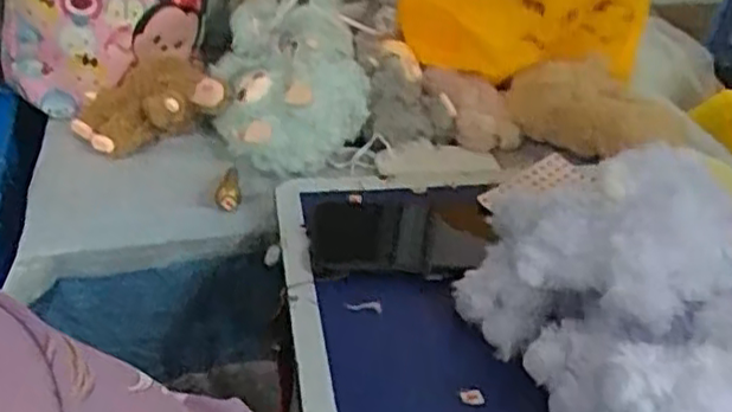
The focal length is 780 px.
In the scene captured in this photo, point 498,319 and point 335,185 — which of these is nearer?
point 498,319

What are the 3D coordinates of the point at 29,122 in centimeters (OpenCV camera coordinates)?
(-31.6, -7.8, 73.5)

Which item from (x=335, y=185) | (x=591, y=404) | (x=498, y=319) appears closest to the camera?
(x=591, y=404)

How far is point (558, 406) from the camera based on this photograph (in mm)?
442

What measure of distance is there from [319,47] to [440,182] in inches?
6.24

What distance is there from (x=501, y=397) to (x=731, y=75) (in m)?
1.15

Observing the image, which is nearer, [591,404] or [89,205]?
[591,404]

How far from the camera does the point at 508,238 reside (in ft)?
1.64

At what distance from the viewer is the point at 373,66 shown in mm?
709

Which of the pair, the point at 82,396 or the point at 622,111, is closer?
the point at 82,396

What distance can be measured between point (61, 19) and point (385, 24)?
29.7cm

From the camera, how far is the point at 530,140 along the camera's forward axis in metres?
0.75

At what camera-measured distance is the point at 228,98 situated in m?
0.70

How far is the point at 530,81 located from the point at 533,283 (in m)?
0.27

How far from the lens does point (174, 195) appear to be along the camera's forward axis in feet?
2.06

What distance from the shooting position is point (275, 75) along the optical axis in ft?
2.24

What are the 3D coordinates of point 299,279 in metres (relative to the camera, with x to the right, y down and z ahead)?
(-0.045, 0.050, 0.530)

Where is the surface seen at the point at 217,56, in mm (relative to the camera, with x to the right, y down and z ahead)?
(-152, -153, 800)

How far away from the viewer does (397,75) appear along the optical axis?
711 millimetres

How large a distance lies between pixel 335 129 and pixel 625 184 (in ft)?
0.94

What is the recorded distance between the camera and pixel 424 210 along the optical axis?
607 millimetres

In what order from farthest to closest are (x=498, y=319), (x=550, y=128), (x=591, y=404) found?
(x=550, y=128)
(x=498, y=319)
(x=591, y=404)

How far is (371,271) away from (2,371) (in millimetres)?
302
